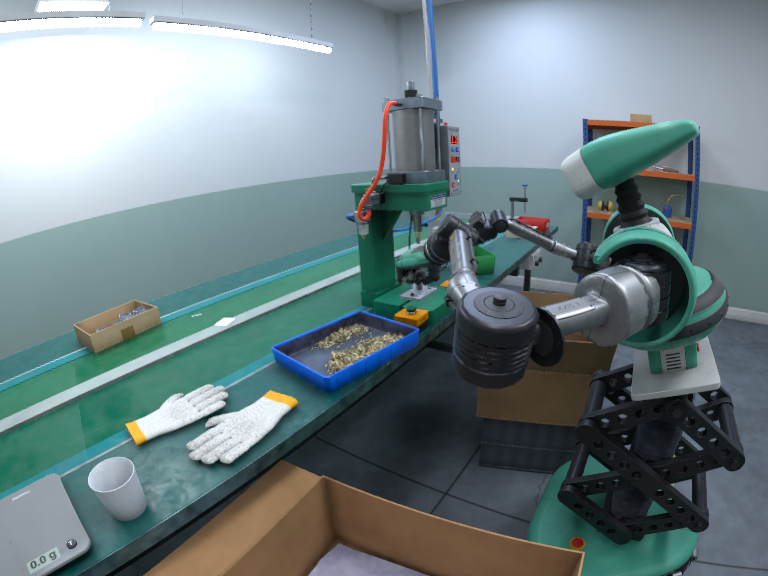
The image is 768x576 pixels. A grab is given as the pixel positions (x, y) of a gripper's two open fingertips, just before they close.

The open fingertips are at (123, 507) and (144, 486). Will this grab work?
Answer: No

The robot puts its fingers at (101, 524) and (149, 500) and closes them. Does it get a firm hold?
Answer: No

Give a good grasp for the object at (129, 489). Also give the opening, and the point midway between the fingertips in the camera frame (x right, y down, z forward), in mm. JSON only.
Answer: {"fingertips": [[102, 511], [148, 487]], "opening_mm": 84, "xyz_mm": [-371, 303, 431]}

